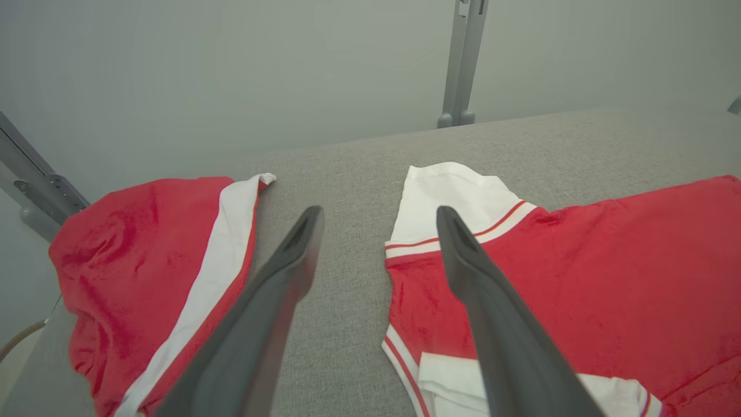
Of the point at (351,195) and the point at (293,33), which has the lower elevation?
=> The point at (351,195)
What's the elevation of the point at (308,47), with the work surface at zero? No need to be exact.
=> Around 5 cm
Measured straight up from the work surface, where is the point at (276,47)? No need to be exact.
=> Around 6 cm
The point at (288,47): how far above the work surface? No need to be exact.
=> Around 5 cm
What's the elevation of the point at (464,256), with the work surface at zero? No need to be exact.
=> Around 16 cm
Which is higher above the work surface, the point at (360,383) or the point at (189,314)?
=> The point at (189,314)
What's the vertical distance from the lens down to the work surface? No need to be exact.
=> Around 23 cm
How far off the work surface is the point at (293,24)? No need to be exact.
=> Around 9 cm
